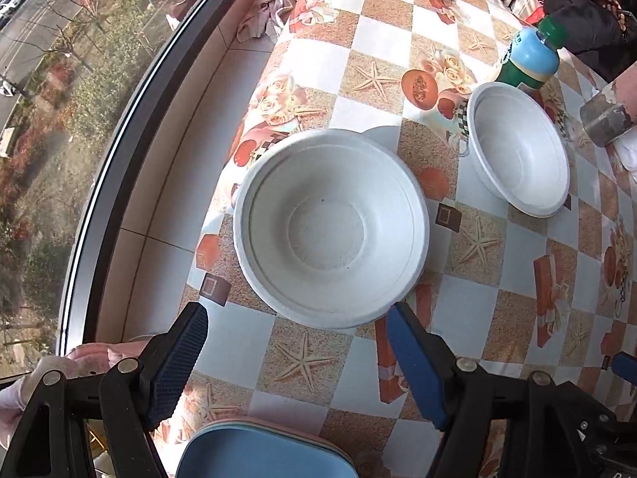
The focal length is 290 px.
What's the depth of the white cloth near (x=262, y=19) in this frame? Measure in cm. Around 93.3 cm.
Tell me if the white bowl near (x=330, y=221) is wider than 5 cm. Yes
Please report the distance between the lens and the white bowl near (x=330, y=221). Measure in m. Maybe 0.232 m.
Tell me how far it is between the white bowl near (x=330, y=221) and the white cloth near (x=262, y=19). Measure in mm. Best guess: 1104 mm.
